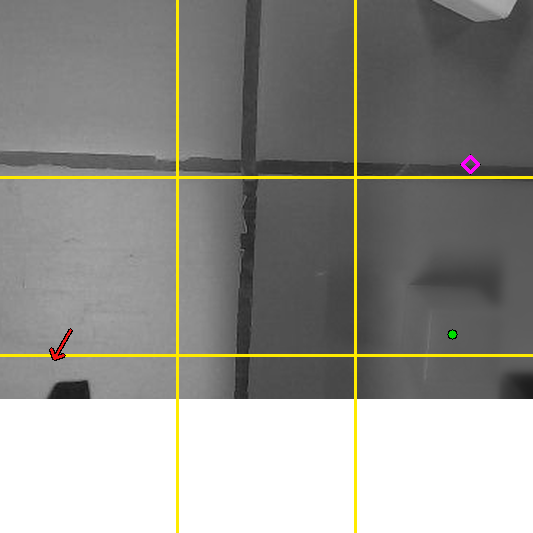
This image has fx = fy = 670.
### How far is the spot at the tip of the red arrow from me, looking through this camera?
47.0 centimeters

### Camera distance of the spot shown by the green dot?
43.3 centimeters

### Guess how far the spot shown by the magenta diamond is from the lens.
46.3 centimeters

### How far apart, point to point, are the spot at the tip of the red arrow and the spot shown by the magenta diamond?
31.7 centimeters

